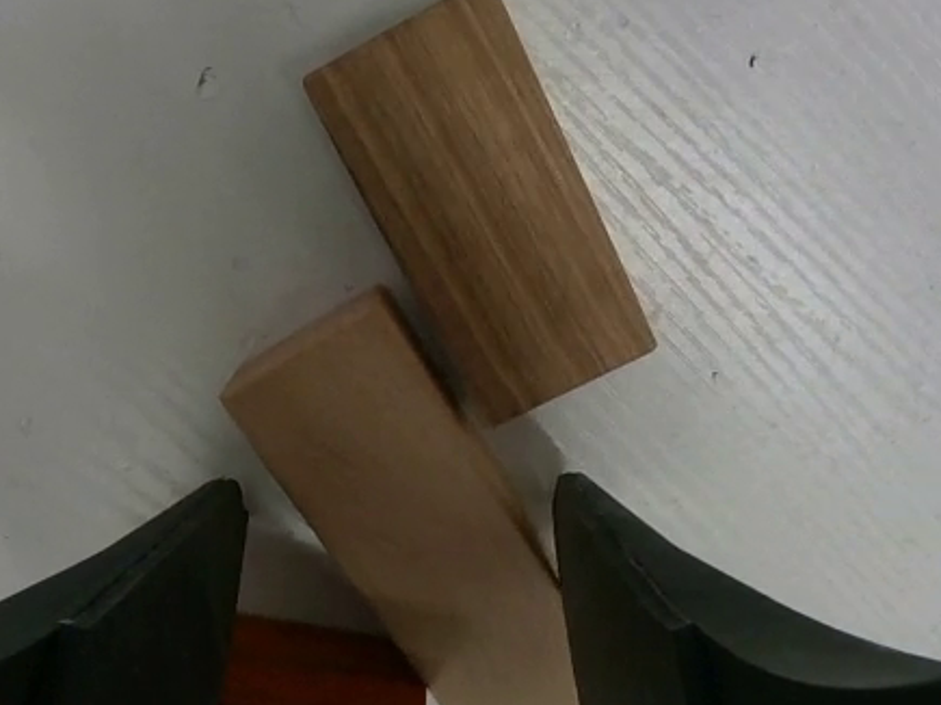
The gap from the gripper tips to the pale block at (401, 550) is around 0.4in.
